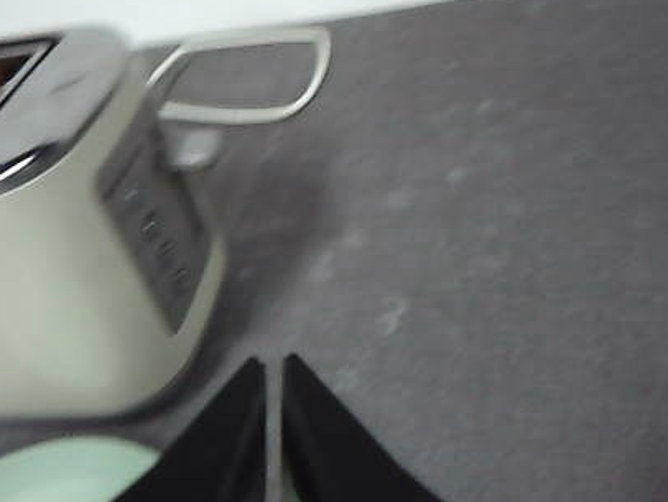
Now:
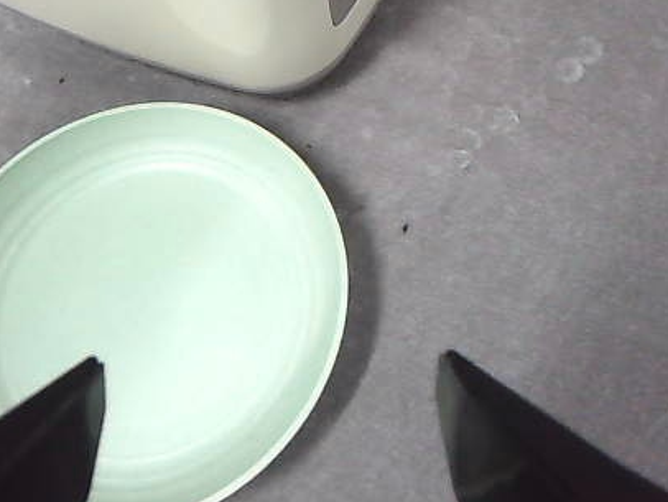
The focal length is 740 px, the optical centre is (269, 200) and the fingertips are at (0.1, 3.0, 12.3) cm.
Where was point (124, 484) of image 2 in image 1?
out of view
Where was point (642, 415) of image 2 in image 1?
out of view
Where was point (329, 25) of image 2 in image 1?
[166, 337]
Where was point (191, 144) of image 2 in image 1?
[61, 484]
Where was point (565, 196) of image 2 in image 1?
[414, 429]
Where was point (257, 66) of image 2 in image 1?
[113, 392]
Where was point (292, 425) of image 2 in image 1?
out of view
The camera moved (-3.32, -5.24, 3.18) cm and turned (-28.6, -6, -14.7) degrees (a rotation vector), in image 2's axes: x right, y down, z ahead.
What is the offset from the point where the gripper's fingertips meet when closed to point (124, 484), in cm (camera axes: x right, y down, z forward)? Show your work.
Same point in image 1: out of view, so can't triangulate
Depth by eye ≈ 31.4 cm
Right of the camera = (x - centre x) × depth / focal length = (124 - 269) × 31.4 / 740 = -6.2 cm
Down from the camera = (y - centre y) × depth / focal length = (484 - 200) × 31.4 / 740 = 12.1 cm
From the fingertips = (right, down, depth) - fingertips = (-6.2, 12.1, 31.4) - (0.1, 3.0, 12.3) = (-6.3, 9.1, 19.1) cm
Between the fingers? no
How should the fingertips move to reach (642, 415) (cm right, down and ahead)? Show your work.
Same point in image 1: out of view, so can't triangulate
Depth by eye ≈ 29.8 cm
Right of the camera = (x - centre x) × depth / focal length = (642 - 269) × 29.8 / 740 = 15.0 cm
Down from the camera = (y - centre y) × depth / focal length = (415 - 200) × 29.8 / 740 = 8.7 cm
From the fingertips = (right, down, depth) - fingertips = (15.0, 8.7, 29.8) - (0.1, 3.0, 12.3) = (14.9, 5.7, 17.5) cm
Between the fingers? no
